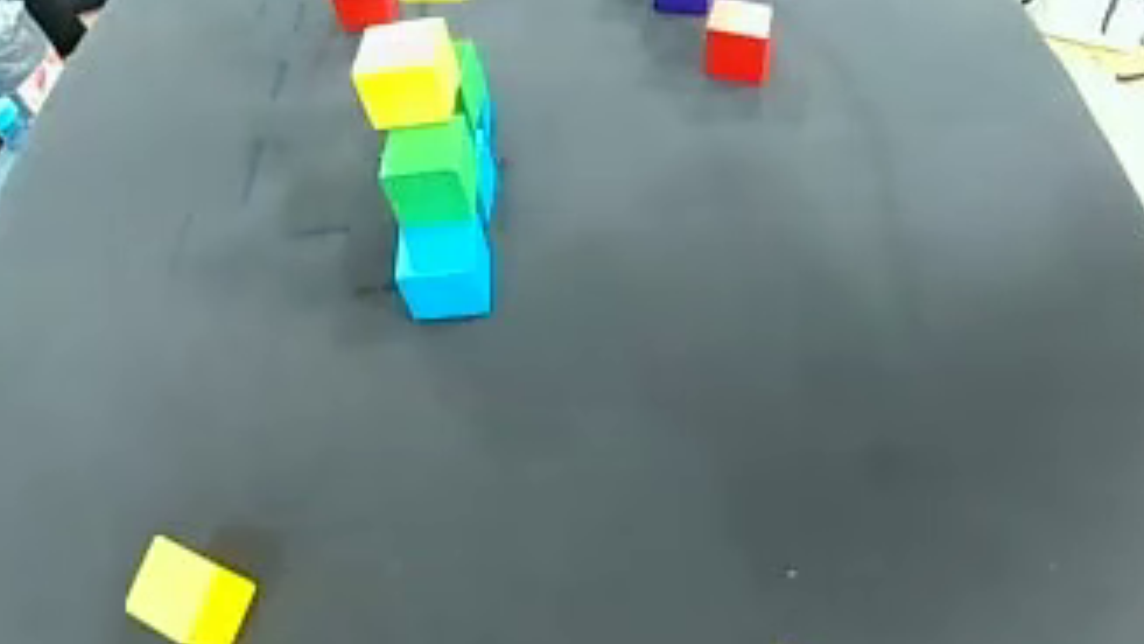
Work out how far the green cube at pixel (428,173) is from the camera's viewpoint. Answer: 25.3 centimetres
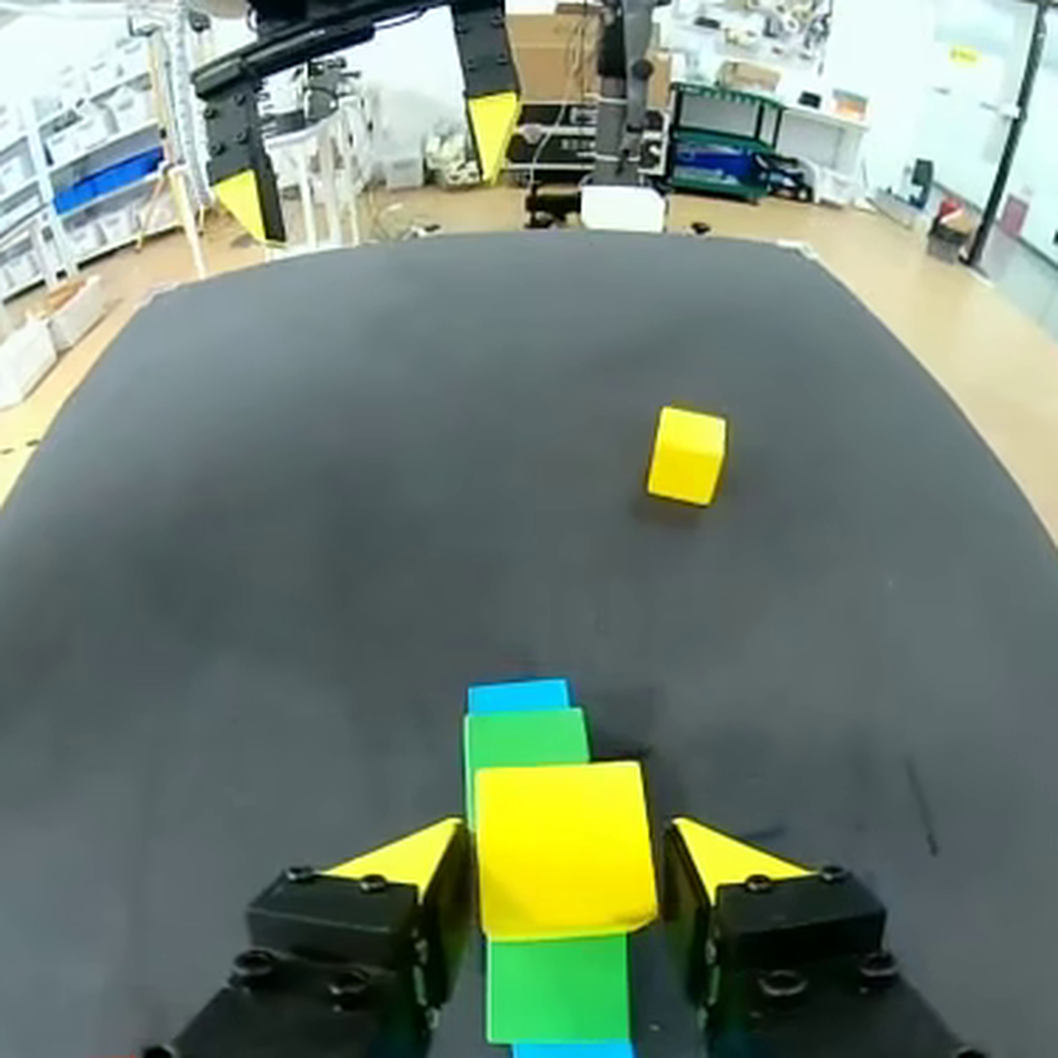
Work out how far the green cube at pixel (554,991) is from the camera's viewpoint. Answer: 10.6 centimetres
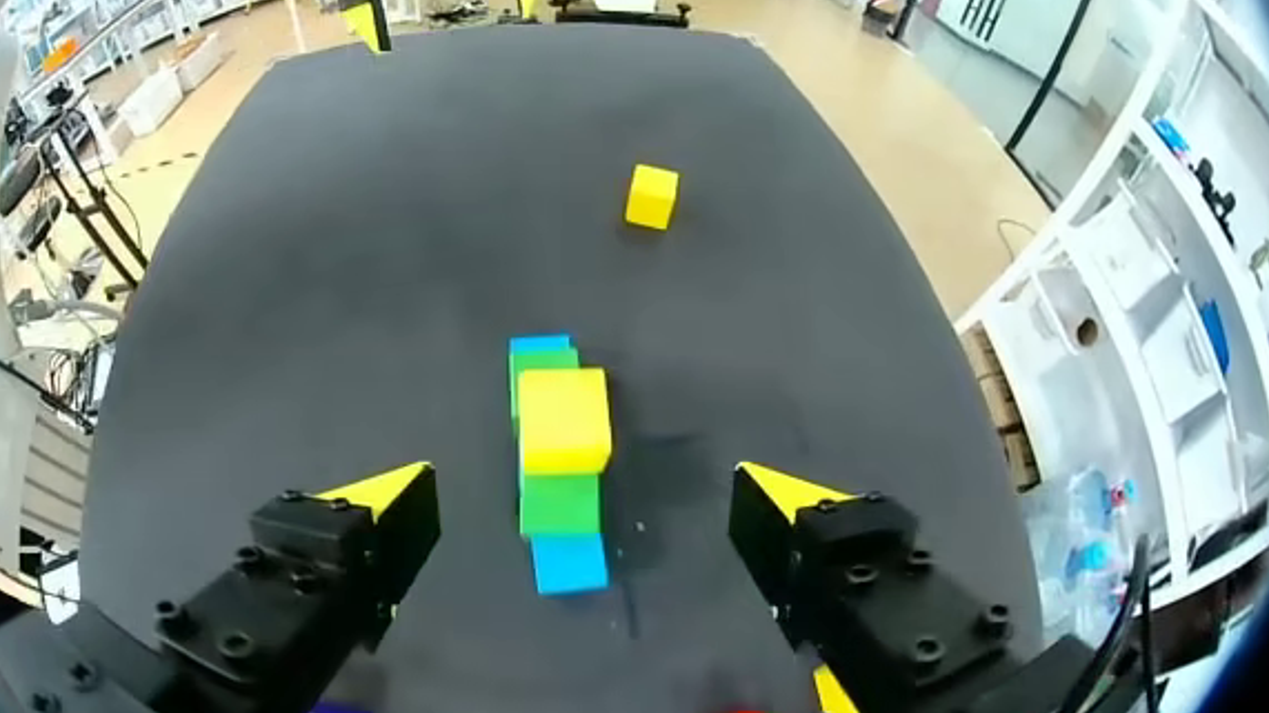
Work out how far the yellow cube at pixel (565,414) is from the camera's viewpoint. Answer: 15.6 centimetres
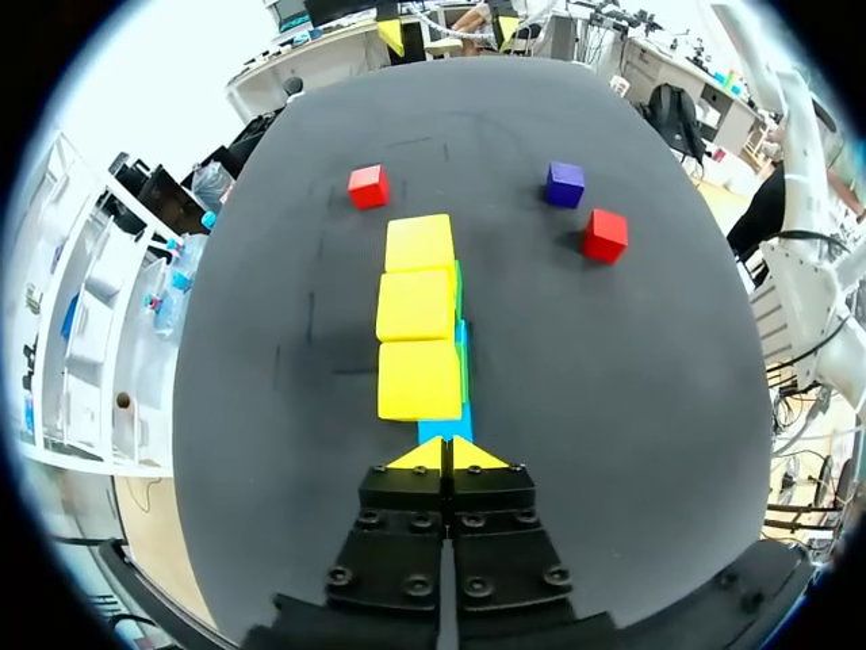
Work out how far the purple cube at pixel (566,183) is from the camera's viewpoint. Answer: 20.8 centimetres
